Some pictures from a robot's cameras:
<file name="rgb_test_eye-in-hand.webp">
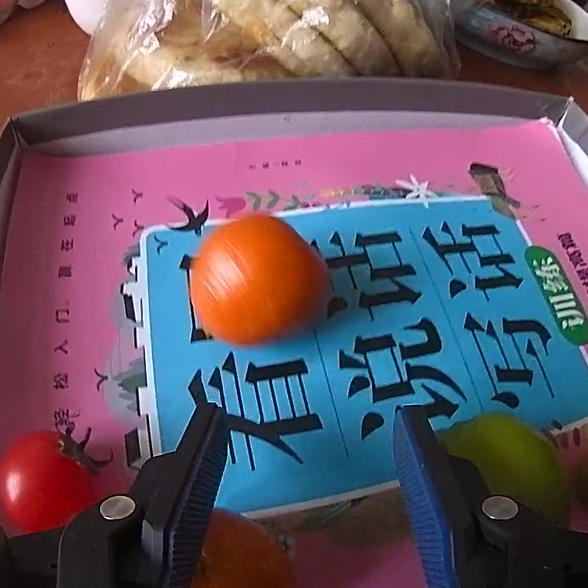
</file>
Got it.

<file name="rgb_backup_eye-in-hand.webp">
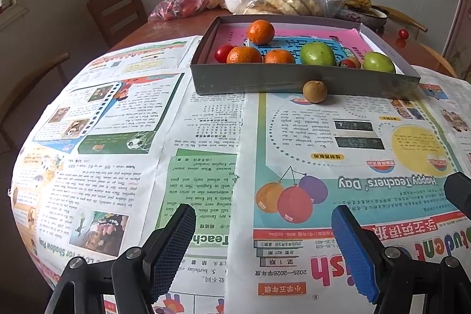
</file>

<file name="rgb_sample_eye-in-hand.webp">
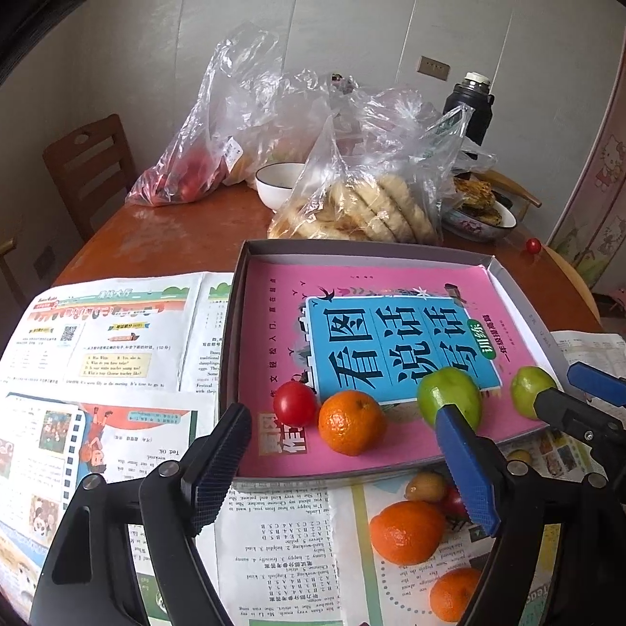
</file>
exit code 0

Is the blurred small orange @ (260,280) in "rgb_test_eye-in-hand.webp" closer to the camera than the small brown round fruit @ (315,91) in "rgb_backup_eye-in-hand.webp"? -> yes
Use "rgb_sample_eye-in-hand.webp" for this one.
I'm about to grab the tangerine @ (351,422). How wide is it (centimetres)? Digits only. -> 4.0
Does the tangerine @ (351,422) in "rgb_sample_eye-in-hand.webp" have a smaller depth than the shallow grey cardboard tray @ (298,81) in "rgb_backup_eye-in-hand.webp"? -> yes
